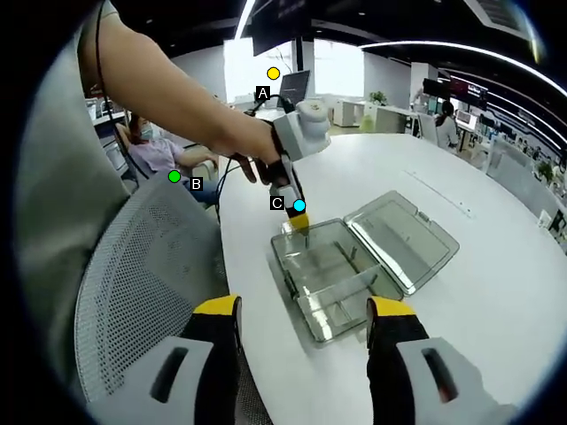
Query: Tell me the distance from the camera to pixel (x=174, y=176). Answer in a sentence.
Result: The camera's distance to pixel (x=174, y=176) comes out to 11.1 in.
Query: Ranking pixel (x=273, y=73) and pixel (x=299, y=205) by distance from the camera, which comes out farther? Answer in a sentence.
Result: Looking at pixel (x=273, y=73) and pixel (x=299, y=205), the one further back is pixel (x=273, y=73).
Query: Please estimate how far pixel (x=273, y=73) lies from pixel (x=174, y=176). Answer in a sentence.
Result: From pixel (x=273, y=73) to pixel (x=174, y=176) it is 161.1 in.
